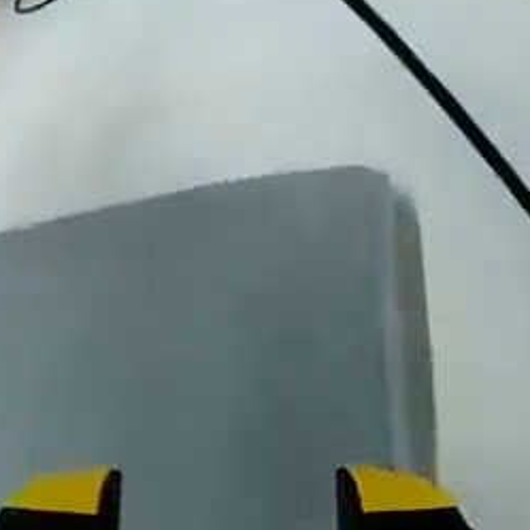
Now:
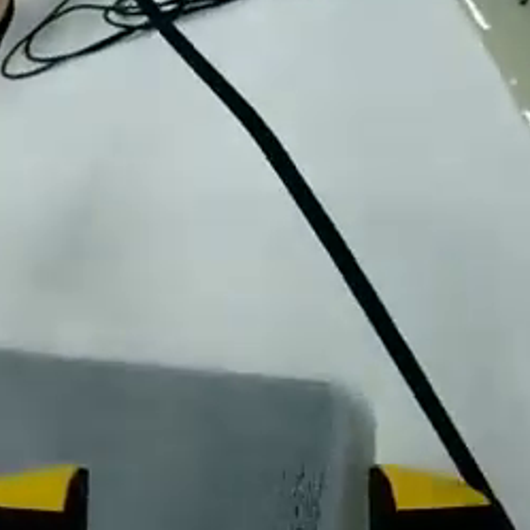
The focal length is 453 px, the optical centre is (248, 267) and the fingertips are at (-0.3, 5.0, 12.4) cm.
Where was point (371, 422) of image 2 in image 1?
[414, 214]
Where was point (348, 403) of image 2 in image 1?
[391, 193]
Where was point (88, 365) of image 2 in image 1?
[144, 203]
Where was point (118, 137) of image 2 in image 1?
[138, 30]
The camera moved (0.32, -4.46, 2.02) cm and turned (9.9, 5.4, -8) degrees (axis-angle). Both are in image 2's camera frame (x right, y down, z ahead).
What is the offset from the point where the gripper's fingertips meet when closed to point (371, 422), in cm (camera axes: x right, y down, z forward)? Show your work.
In image 1: (414, 214)
Lens distortion: too large to triangulate
Depth by eye ≈ 16.8 cm
Right of the camera ≈ 4.9 cm
Down from the camera ≈ 6.2 cm
Offset = (right, down, depth) − fingertips = (4.9, 6.2, 16.8) − (-0.3, 5.0, 12.4) = (5.2, 1.2, 4.4) cm
Between the fingers? no
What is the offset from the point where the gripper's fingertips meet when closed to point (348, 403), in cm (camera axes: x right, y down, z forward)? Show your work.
In image 1: (391, 193)
Lens distortion: too large to triangulate
Depth by eye ≈ 17.4 cm
Right of the camera ≈ 4.0 cm
Down from the camera ≈ 5.5 cm
Offset = (right, down, depth) − fingertips = (4.0, 5.5, 17.4) − (-0.3, 5.0, 12.4) = (4.3, 0.5, 5.0) cm
Between the fingers? no
